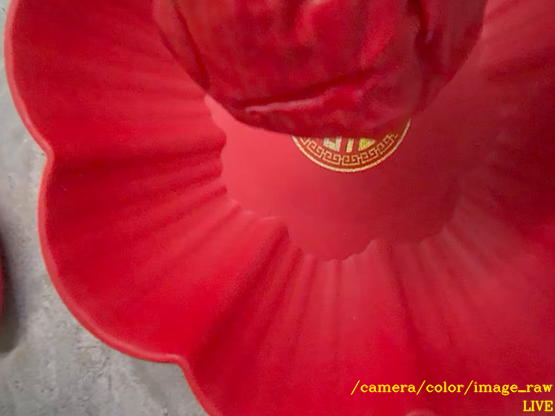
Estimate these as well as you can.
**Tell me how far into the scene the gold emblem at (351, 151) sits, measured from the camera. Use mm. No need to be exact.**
196 mm

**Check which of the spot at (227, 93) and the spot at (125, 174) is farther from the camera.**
the spot at (125, 174)

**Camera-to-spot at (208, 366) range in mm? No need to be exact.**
168 mm

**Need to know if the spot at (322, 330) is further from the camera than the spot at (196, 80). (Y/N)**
Y

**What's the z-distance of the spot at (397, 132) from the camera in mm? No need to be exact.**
191 mm

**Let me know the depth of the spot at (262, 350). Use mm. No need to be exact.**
178 mm

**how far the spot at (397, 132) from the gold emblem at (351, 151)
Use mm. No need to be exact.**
22 mm

